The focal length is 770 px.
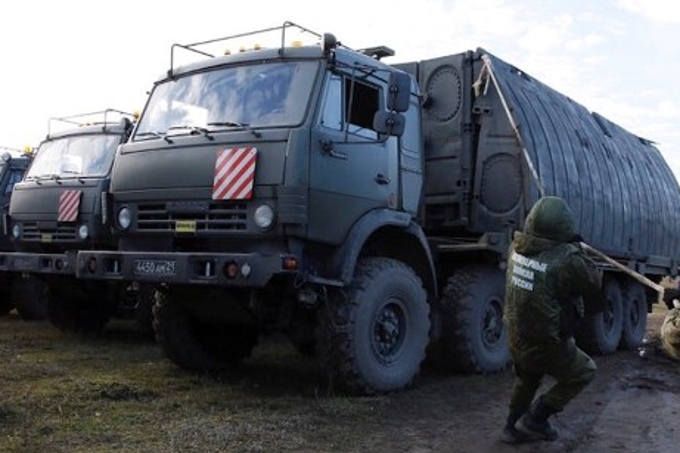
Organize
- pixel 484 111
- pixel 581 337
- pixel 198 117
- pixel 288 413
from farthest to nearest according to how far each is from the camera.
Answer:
pixel 581 337
pixel 484 111
pixel 198 117
pixel 288 413

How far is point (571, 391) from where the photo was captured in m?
5.15

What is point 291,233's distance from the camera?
19.5 feet

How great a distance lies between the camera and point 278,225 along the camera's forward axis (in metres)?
5.92

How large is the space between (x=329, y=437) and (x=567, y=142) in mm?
5822

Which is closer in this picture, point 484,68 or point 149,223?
point 149,223

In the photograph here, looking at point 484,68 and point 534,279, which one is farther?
point 484,68

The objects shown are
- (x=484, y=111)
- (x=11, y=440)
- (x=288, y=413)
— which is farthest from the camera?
(x=484, y=111)

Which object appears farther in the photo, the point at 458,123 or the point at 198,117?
the point at 458,123

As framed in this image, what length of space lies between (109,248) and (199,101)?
332 cm

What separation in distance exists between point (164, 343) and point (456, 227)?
3.52 metres

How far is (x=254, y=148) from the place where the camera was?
20.3 ft

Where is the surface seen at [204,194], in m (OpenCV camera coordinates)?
(-1.06, -0.25, 6.26)

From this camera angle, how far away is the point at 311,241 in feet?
20.2

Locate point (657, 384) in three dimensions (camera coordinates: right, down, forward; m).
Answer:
(3.50, 1.74, 8.16)

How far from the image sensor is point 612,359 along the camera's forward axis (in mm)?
10266

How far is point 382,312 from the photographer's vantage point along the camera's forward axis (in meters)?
6.61

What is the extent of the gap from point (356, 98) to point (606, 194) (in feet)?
16.6

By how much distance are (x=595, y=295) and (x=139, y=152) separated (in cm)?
401

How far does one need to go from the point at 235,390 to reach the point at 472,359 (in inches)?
99.1

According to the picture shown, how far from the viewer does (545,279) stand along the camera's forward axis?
16.6 ft

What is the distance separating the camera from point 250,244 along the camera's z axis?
6.13 m

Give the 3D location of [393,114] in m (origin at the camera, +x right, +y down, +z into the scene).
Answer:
(0.47, -0.97, 6.74)
